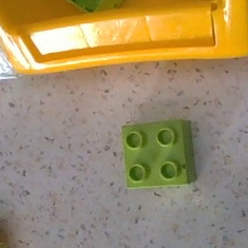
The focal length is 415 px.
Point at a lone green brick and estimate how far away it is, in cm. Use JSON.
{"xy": [157, 153], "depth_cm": 20.1}
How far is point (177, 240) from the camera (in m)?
0.21
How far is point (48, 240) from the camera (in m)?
0.24
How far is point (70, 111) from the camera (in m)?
0.24
